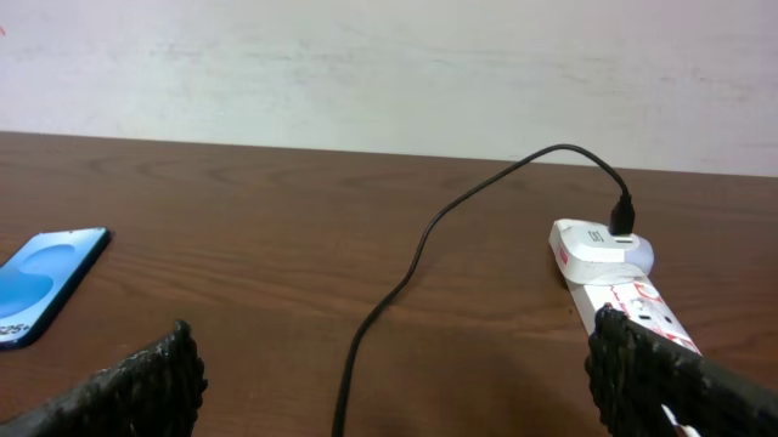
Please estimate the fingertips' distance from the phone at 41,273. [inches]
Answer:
16.3
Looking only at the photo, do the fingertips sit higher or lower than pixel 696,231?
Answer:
lower
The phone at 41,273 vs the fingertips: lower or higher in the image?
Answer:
higher
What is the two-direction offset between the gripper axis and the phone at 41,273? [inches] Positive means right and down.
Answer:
[-12.5, 5.0]
